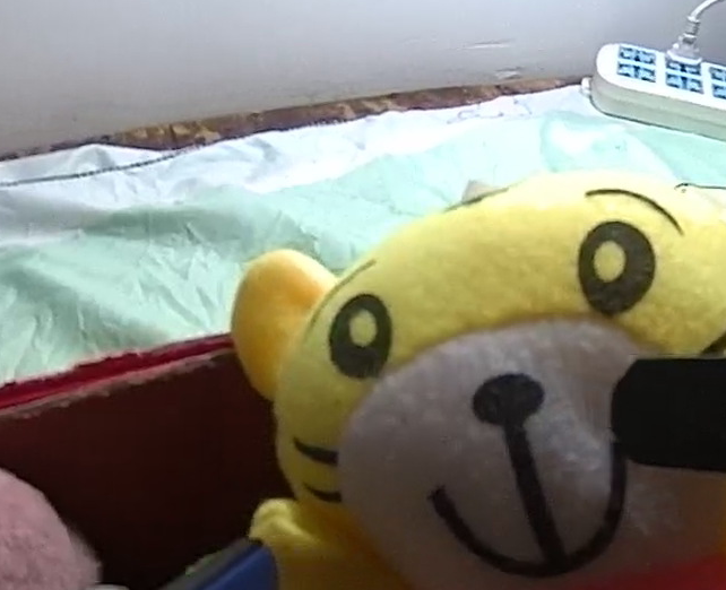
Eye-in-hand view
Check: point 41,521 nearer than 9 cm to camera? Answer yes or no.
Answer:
No
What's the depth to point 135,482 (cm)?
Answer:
23.5 cm from the camera.
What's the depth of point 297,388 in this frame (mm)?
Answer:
The camera is 178 mm from point 297,388.
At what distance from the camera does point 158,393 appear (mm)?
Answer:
Depth: 222 mm.
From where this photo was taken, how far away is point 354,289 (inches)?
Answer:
It's 7.2 in away.
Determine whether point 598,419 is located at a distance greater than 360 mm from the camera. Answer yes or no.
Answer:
No
